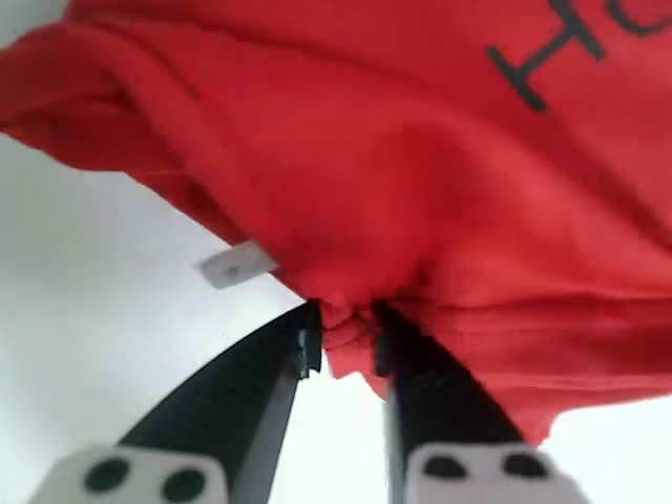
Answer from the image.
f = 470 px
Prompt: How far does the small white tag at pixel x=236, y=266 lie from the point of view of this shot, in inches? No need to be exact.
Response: 5 in

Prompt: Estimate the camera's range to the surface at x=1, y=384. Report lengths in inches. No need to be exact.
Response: 6 in

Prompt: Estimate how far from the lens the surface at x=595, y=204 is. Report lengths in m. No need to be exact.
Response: 0.12 m

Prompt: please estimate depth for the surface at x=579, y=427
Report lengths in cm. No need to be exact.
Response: 16 cm

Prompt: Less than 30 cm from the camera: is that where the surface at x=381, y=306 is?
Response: Yes

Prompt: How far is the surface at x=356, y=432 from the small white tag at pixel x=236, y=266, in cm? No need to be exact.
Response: 7 cm

